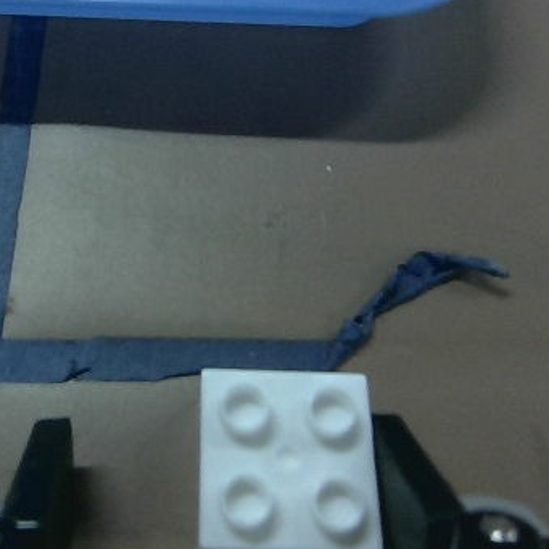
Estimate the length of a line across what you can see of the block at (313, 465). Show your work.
Physical span ≈ 3.1 cm
Endpoints: (202, 464), (374, 467)
Apparent span = √((374 - 202)² + (467 - 464)²) = 172 px
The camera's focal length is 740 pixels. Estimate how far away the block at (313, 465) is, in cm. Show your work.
Distance from the camera = focal length · physical span / apparent span = 740 · 3.1 / 172 = 13.3 cm
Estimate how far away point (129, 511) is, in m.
0.152
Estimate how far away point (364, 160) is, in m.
0.192
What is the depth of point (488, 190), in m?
0.187
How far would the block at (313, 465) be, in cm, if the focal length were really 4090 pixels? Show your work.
Distance from the camera = focal length · physical span / apparent span = 4090 · 3.1 / 172 = 73.7 cm
